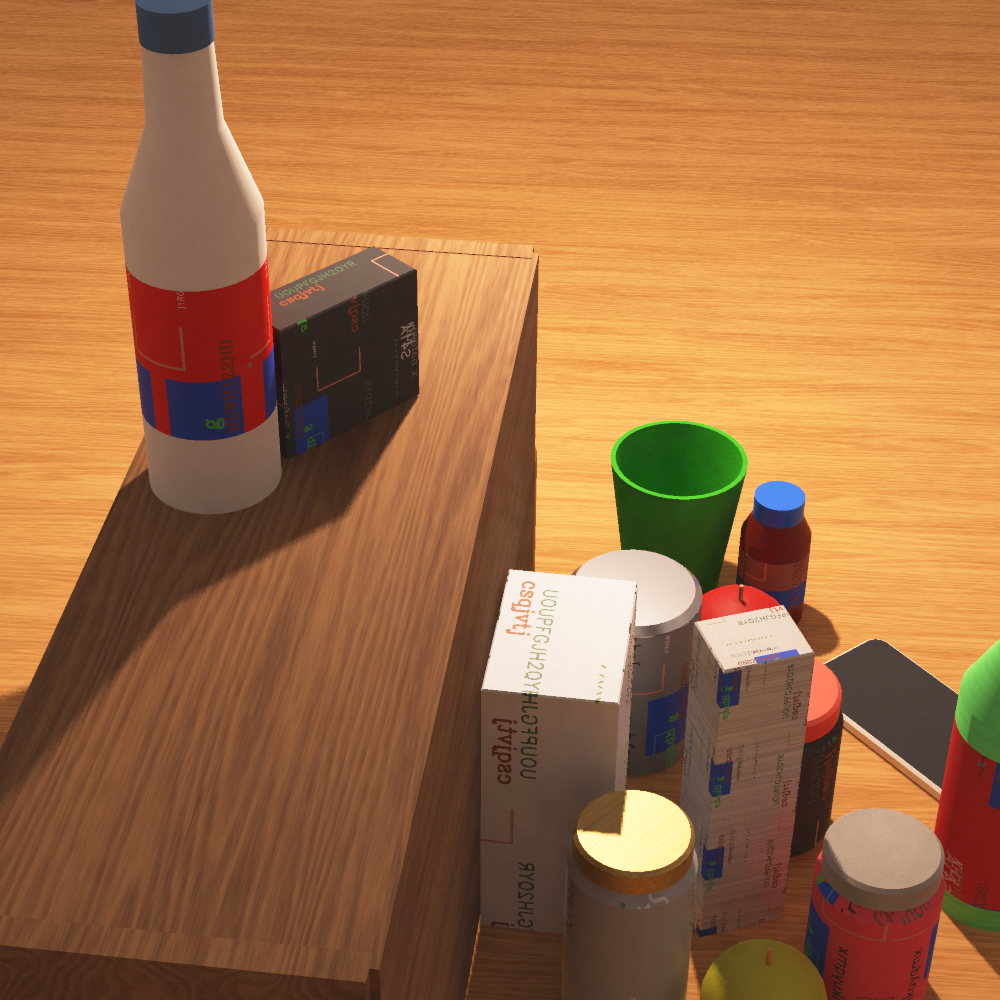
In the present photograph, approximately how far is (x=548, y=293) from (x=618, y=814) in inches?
26.98

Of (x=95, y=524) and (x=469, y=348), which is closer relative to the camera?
(x=469, y=348)

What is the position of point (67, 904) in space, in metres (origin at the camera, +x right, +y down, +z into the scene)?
(-0.155, 0.145, 0.765)

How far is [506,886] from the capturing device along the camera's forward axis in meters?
1.083

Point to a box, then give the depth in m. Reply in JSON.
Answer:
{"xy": [550, 734], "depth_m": 1.018}

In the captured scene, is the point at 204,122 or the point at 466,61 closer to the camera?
the point at 204,122

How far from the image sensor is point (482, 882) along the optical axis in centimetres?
108.4

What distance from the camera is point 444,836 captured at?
35.94 inches

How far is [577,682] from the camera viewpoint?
1.012m

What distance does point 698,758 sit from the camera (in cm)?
104.8

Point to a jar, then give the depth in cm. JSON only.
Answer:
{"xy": [629, 899], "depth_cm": 98.0}

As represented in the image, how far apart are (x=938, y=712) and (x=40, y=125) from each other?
99.3cm

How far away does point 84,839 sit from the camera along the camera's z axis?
791mm

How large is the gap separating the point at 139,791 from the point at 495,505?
0.884 ft

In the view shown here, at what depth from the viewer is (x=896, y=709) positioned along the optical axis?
122.7 cm

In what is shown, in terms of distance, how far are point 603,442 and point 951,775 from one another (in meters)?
0.450

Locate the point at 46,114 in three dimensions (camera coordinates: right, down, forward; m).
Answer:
(-0.393, -0.334, 1.852)

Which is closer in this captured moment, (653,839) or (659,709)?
(653,839)

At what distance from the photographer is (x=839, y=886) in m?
1.008
